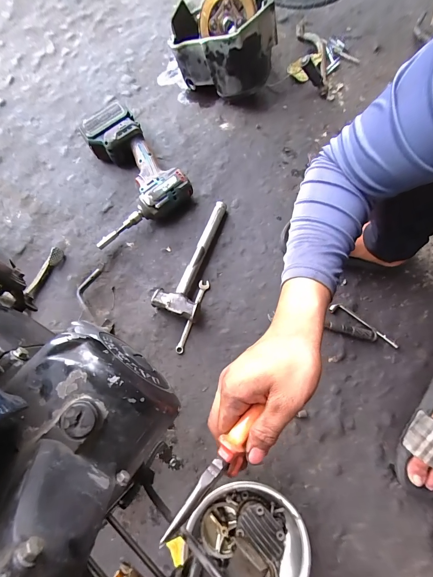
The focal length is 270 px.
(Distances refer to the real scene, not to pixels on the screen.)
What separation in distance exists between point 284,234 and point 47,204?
1.753 feet

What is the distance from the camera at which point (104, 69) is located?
695mm

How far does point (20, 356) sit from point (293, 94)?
80.6 centimetres

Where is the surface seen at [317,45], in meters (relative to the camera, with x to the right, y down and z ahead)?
(0.256, -0.622, 0.736)

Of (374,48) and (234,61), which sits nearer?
(234,61)

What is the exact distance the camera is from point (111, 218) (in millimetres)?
620

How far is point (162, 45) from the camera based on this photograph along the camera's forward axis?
716 mm

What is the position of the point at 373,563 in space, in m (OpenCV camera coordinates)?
(0.286, 0.505, 0.488)

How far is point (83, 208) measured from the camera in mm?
618

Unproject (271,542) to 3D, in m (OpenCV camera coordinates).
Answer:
(0.092, 0.435, 0.450)

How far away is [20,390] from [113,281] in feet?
1.38

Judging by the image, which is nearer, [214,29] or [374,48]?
[214,29]

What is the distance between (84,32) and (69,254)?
2.087 ft

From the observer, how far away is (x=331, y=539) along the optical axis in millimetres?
493

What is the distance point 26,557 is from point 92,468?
0.07m

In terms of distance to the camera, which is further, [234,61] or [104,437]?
[234,61]

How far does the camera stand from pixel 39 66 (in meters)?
0.71

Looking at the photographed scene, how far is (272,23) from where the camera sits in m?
0.57

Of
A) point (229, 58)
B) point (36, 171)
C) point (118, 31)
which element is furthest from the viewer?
point (118, 31)

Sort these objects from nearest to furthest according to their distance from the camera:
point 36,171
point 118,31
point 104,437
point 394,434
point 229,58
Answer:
point 104,437
point 394,434
point 229,58
point 36,171
point 118,31

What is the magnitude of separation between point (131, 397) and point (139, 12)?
996mm

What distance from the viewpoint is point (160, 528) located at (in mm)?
477

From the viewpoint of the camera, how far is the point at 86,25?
748mm
